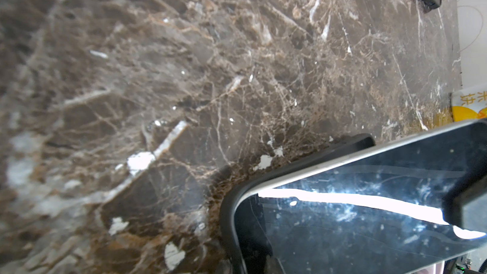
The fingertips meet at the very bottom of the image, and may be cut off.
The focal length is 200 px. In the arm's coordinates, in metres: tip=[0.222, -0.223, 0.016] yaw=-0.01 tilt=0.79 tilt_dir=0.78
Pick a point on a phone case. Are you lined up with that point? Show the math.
Phone case: pixel (227, 213)
Spot straight below the gripper: (246, 272)
Gap right in the image ≈ -0.010 m
Gap up in the image ≈ 0.027 m
Image right, in the arm's axes = (cos(yaw), sin(yaw)) = (cos(-0.01), sin(-0.01)) = (1.000, -0.010)
Image up, in the arm's axes = (-sin(yaw), cos(yaw)) = (0.010, 1.000)
Move = gap right · image right + gap up · image up = -0.010 · (1.000, -0.010) + 0.027 · (0.010, 1.000) = (-0.010, 0.027) m
Goal = tip + move = (0.222, -0.223) + (-0.010, 0.027) = (0.212, -0.196) m
Distance to move = √((-0.010)² + 0.027²) = 0.029 m
Lined up (within 0.02 m)? 0.029 ≥ 0.02, so no
